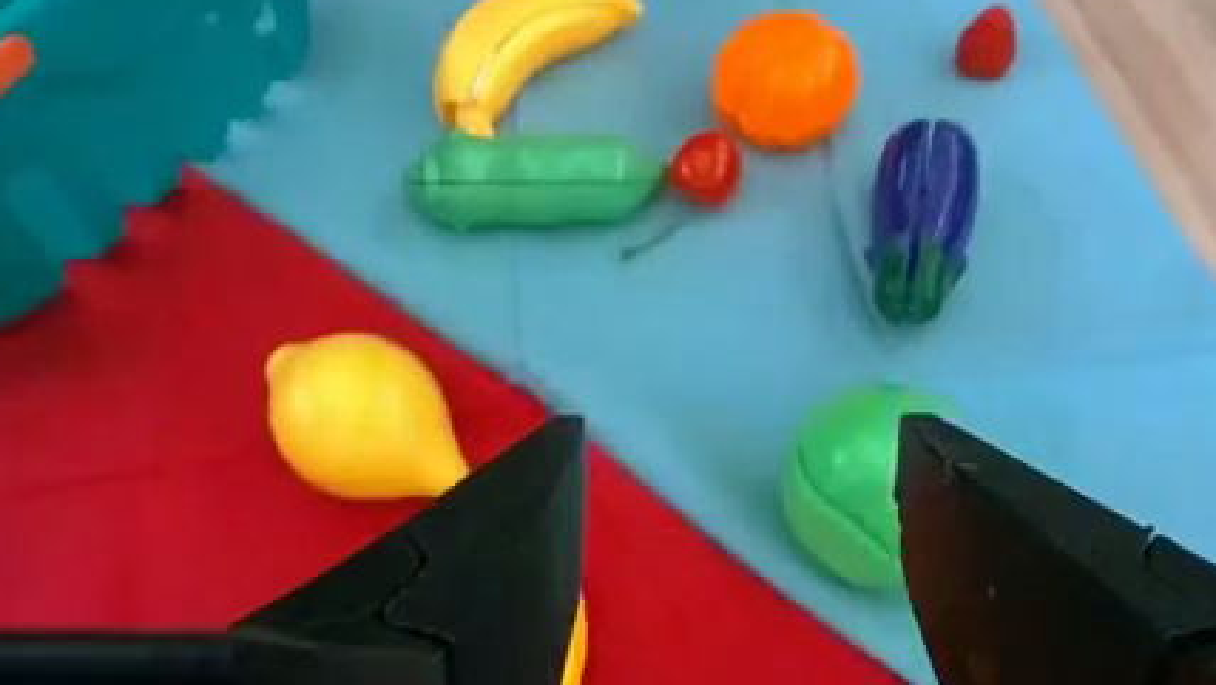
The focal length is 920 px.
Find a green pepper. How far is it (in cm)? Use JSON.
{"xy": [848, 481], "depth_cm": 22.1}
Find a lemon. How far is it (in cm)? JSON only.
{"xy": [365, 413], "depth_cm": 24.0}
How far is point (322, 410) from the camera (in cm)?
24.1
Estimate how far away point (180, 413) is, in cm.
27.7
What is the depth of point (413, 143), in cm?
34.7
